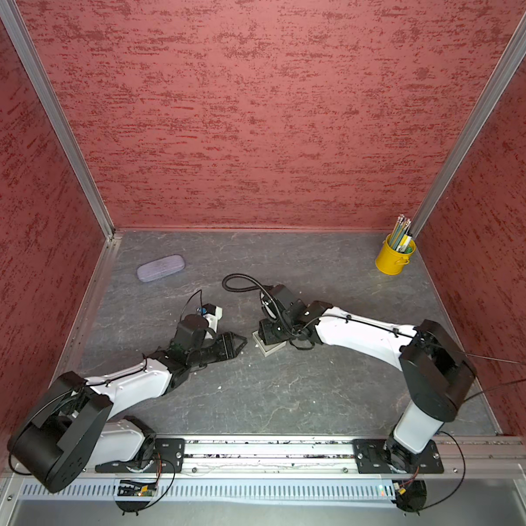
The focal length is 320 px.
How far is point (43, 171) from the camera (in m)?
0.87
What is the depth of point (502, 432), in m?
0.84
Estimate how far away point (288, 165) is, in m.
1.03
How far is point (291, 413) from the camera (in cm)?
82.1
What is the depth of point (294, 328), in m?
0.66
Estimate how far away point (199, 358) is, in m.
0.74
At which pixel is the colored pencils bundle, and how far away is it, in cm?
(400, 241), 105.2 cm
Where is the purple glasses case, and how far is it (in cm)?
(158, 268), 107.8 cm
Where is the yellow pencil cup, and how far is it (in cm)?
(388, 261), 105.5 cm
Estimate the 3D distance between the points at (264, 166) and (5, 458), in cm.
103.5
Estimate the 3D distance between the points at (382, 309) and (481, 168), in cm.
49.9
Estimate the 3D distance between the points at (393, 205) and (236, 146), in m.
0.63
